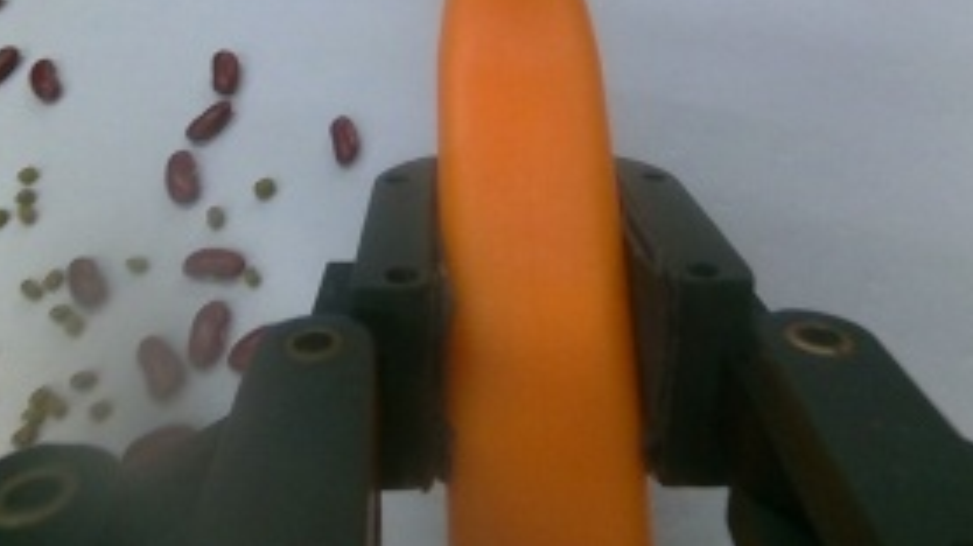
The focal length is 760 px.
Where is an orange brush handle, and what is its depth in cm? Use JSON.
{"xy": [547, 488], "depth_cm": 7.4}
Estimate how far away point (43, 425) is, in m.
0.177
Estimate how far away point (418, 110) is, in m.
0.210
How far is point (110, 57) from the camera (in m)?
0.239
